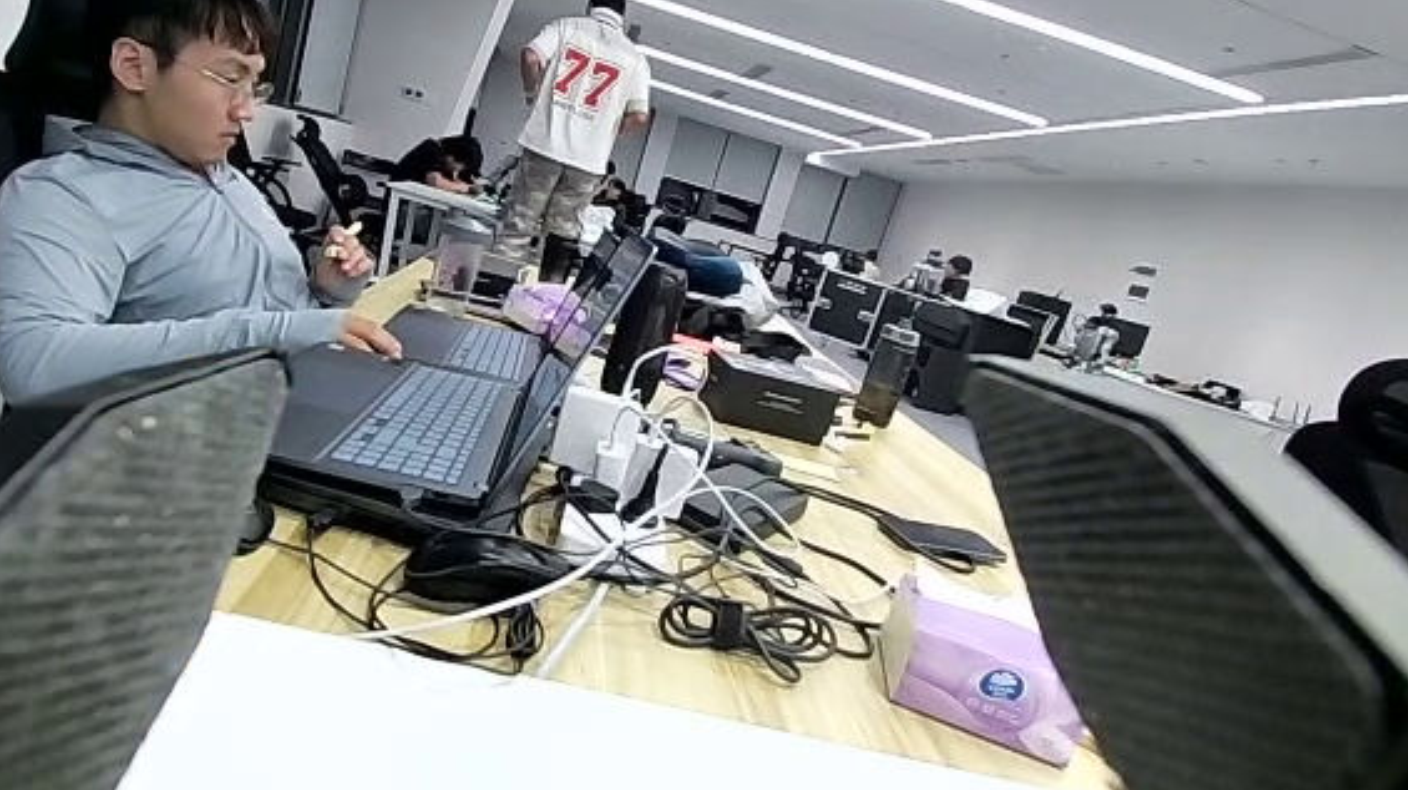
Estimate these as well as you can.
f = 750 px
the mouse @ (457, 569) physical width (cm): 5
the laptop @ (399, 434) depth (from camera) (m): 0.72
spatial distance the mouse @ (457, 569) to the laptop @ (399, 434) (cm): 23
